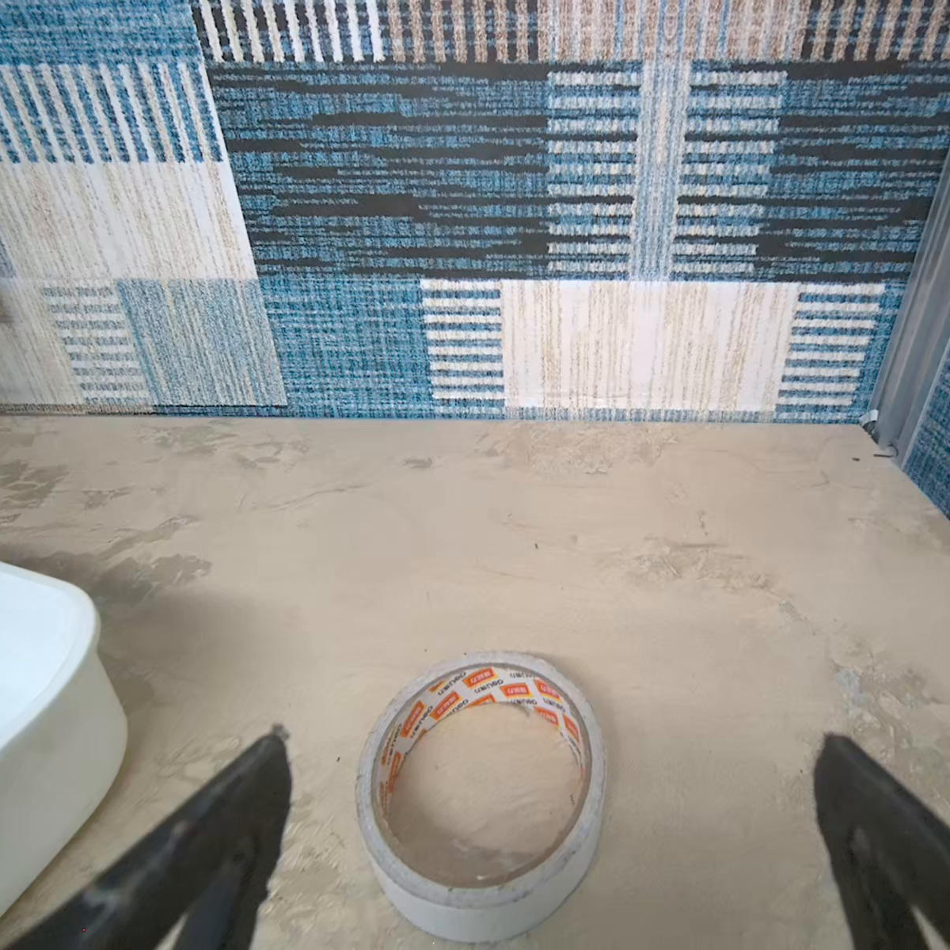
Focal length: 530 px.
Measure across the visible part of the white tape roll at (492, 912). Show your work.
Real size ~ 8.8 cm
Opposite edges: (356, 797), (603, 797)
Size in the image = 603 - 356 = 247 px
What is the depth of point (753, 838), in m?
0.204
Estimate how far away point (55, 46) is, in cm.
39.3
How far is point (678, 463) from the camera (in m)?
0.418
